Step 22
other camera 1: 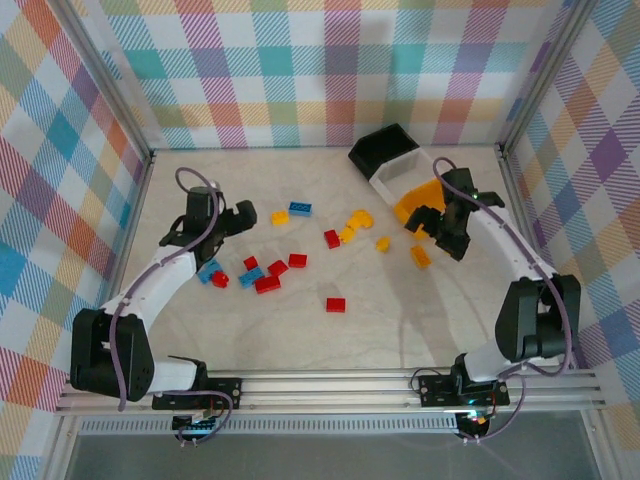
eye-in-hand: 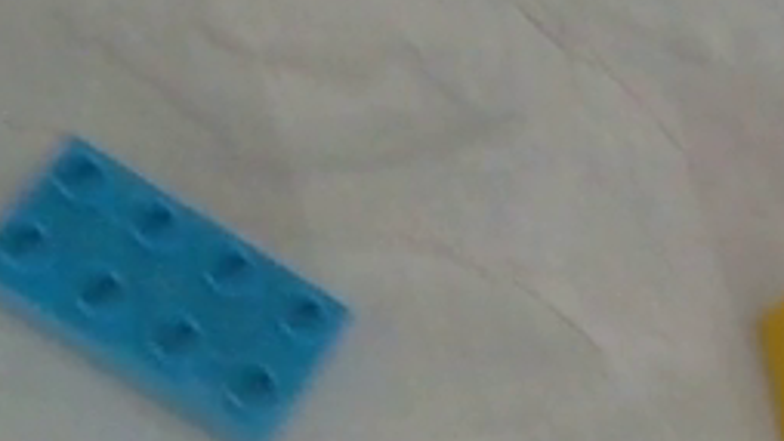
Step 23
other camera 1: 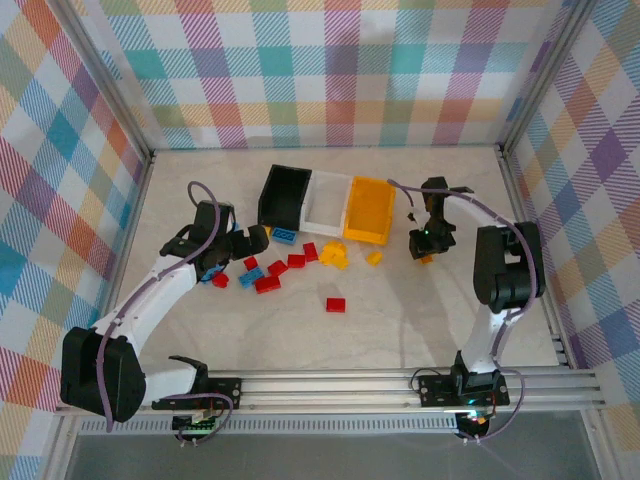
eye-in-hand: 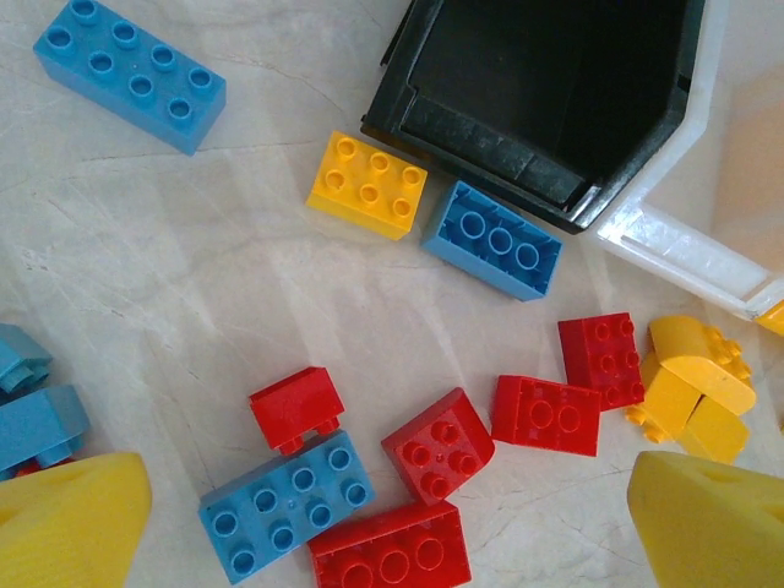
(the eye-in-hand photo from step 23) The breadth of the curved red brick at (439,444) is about 4.6 cm.
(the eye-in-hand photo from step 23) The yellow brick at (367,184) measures 4.7 cm across.
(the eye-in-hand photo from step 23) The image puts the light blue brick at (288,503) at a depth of 18.8 cm.
